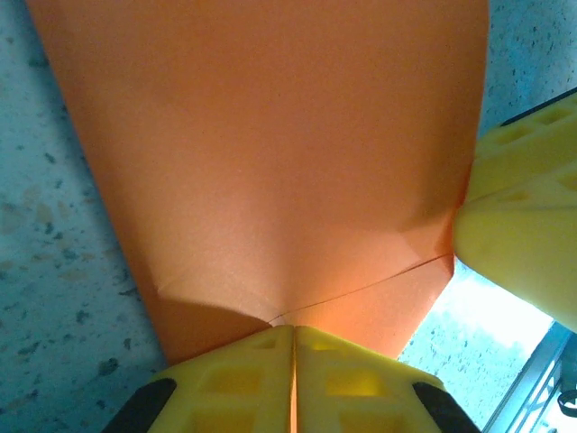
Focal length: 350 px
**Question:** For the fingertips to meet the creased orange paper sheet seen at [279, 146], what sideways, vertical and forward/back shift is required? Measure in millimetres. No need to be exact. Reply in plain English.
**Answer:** Along the gripper's own axes, the creased orange paper sheet seen at [279, 146] is offset from the fingertips by 3mm to the left, 51mm up and 9mm forward.

